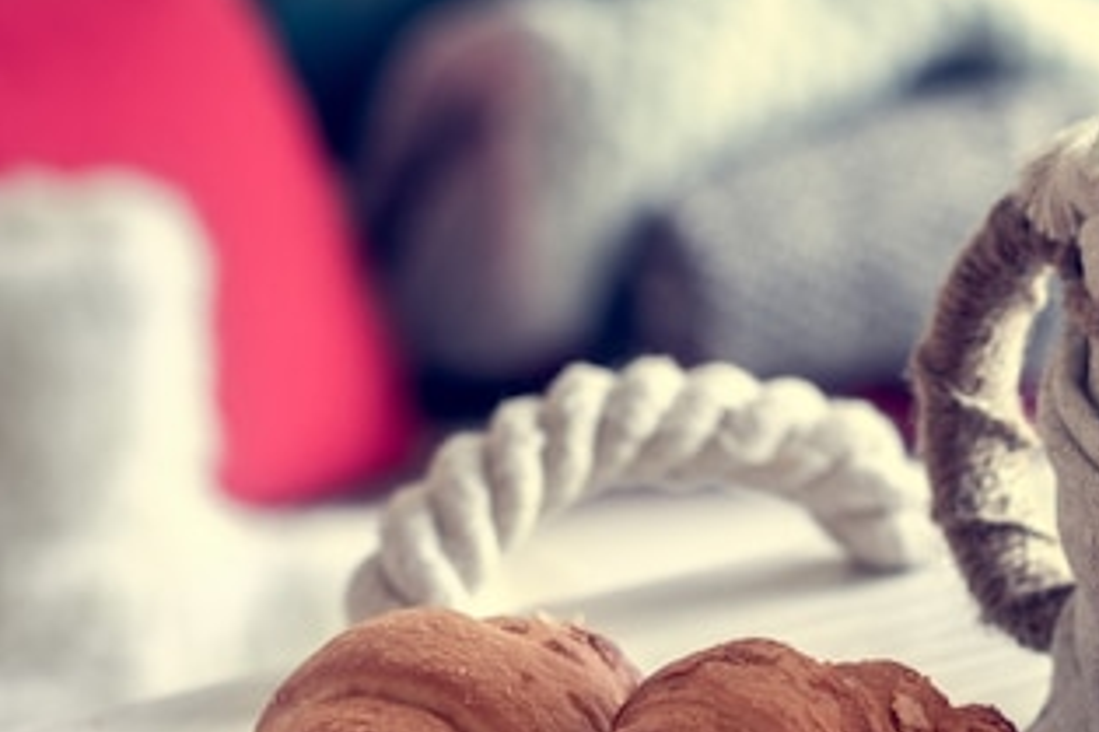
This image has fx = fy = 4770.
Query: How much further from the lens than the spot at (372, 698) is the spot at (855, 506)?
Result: 0.179m
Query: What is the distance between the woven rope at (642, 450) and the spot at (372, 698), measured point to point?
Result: 0.160m
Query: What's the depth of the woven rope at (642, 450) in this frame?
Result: 0.868m
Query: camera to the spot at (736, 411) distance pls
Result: 0.879m
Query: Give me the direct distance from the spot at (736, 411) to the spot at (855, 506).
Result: 0.032m
